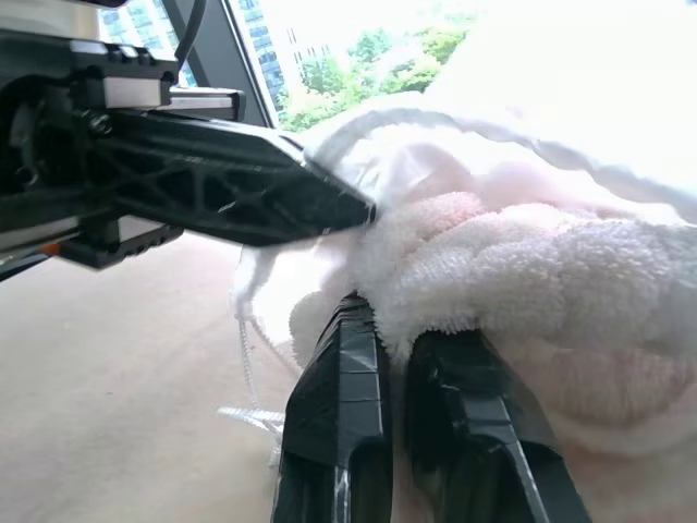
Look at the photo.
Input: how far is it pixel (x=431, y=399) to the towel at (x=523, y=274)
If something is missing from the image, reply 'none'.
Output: Approximately 2.2 centimetres.
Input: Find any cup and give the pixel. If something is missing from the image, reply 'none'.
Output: none
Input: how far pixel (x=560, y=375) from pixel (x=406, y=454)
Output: Approximately 3.2 centimetres.
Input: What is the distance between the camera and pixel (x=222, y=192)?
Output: Approximately 9.9 centimetres.
